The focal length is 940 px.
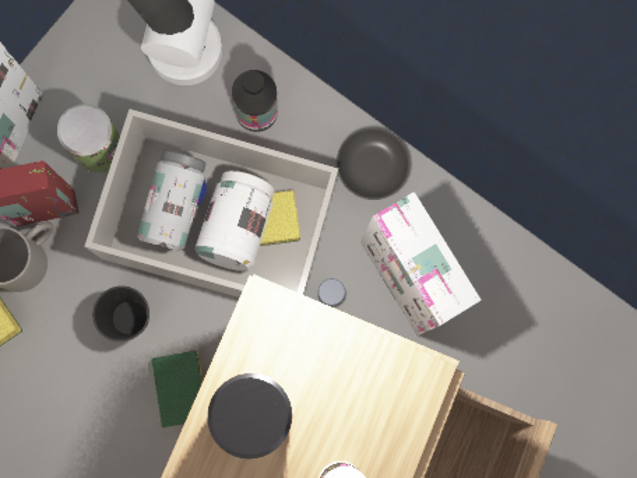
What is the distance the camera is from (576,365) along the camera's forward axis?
1.402 m

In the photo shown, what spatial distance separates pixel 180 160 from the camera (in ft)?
4.241

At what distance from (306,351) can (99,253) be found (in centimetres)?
49.4

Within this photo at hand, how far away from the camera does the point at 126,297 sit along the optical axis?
4.493ft

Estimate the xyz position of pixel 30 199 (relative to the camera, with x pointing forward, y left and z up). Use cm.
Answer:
(127.2, 38.2, 5.3)

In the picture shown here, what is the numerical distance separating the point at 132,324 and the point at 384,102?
1226mm

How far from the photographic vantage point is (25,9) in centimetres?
243.6

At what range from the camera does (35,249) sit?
134.5 centimetres

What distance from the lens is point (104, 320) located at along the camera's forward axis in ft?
4.429

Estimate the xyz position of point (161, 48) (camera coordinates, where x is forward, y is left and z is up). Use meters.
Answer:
(1.330, 0.218, 0.265)

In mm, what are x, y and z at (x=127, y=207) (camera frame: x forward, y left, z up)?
(1416, 282, 46)

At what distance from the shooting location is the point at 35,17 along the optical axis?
2.433 metres

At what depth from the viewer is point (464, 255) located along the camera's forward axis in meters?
1.424

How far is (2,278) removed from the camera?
1393 mm
